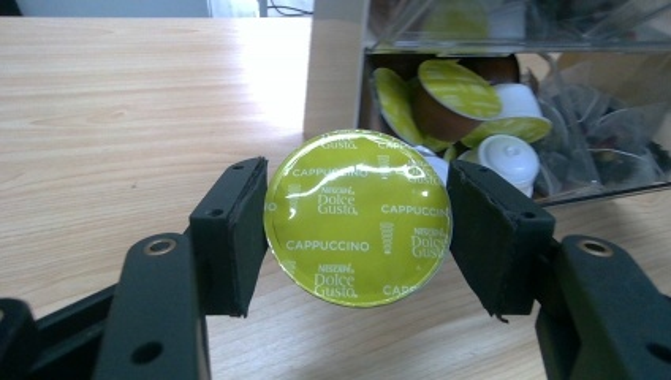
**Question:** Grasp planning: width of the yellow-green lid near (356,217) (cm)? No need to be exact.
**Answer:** 5

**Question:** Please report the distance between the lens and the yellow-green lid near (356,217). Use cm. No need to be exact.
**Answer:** 9

